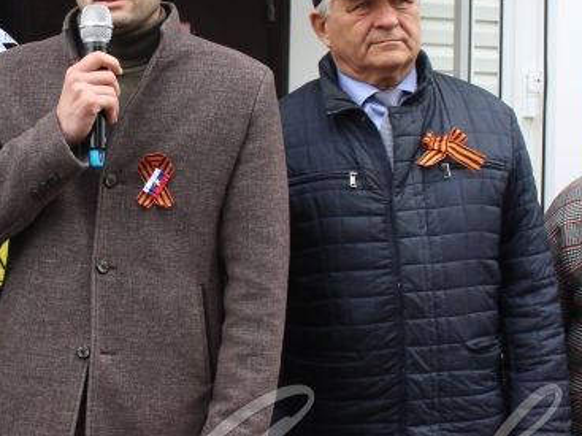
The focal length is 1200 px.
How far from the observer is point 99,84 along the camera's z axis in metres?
1.97

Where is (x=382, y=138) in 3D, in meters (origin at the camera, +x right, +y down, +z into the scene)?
(0.19, -0.17, 2.56)

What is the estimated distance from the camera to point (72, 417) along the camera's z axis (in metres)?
2.12

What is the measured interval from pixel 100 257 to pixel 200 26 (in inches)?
173

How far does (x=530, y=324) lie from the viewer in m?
2.63

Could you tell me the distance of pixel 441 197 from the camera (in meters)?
2.53

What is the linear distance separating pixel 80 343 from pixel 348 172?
695mm

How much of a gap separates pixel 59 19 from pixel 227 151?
1.44 meters

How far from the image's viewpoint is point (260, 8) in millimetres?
6430

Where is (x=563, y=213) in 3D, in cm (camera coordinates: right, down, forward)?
(65, -1, 297)

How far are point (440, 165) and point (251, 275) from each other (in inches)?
22.2

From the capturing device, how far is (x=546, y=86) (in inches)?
149

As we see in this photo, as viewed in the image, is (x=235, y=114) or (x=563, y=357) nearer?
(x=235, y=114)

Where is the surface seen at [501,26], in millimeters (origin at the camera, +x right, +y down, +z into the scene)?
(665, -611, 3886)

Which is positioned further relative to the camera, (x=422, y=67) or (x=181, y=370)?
(x=422, y=67)

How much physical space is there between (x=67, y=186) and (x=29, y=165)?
13 centimetres

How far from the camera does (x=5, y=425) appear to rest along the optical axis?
2.17m

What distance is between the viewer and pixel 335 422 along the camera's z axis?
253 centimetres

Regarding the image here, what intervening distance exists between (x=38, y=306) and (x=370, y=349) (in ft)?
2.31

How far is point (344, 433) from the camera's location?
2.51 m

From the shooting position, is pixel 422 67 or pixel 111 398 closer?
pixel 111 398
